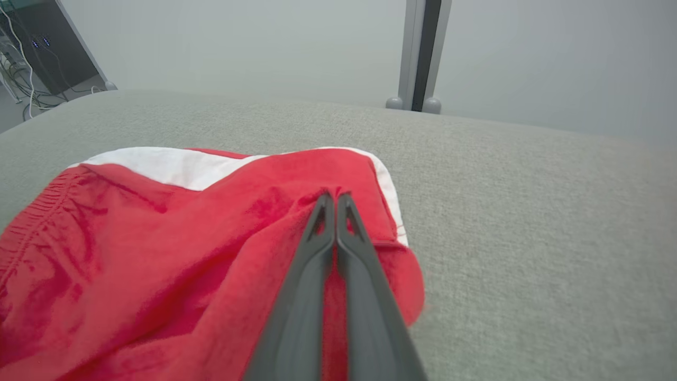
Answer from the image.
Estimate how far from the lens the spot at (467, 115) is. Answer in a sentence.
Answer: The spot at (467, 115) is at a depth of 22.8 in.
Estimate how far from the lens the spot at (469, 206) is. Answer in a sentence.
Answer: The spot at (469, 206) is at a depth of 7.2 in.
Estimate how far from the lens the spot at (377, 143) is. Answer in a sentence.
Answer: The spot at (377, 143) is at a depth of 9.7 in.
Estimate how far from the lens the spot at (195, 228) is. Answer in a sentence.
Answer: The spot at (195, 228) is at a depth of 5.7 in.
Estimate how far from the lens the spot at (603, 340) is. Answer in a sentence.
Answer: The spot at (603, 340) is at a depth of 4.6 in.
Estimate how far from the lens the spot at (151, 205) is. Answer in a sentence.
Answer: The spot at (151, 205) is at a depth of 7.1 in.
